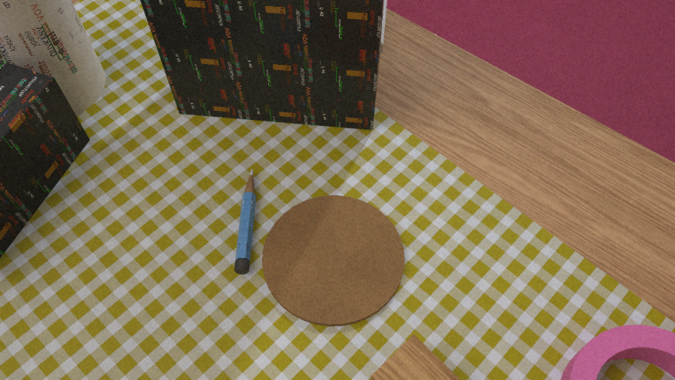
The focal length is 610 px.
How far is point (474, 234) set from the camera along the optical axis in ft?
1.509

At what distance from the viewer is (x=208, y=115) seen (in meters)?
0.519

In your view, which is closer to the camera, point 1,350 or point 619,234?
point 1,350

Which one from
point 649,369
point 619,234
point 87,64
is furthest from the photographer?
point 87,64

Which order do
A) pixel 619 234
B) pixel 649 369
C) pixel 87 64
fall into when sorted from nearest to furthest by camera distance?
pixel 649 369 < pixel 619 234 < pixel 87 64

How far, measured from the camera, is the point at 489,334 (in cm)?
41.9

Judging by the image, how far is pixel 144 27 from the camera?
0.579 metres

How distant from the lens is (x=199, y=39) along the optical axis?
17.49 inches

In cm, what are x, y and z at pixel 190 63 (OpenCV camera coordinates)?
(-11.2, -9.6, 46.7)

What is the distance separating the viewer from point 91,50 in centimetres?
51.2

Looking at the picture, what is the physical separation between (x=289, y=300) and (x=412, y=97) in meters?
0.215

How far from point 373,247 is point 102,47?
32.0 centimetres

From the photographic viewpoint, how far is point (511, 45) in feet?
4.596

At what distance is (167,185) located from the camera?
0.484 meters

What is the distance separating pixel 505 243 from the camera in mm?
456

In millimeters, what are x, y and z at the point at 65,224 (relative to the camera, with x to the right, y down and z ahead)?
(-207, 26, 466)

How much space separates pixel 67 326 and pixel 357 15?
0.955 ft

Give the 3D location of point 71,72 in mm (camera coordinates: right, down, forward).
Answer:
(-213, -94, 490)

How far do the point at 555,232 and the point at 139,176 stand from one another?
327mm

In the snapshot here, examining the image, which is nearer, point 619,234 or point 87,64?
point 619,234

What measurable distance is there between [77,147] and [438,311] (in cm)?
31.2

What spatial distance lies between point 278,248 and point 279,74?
13.2 centimetres
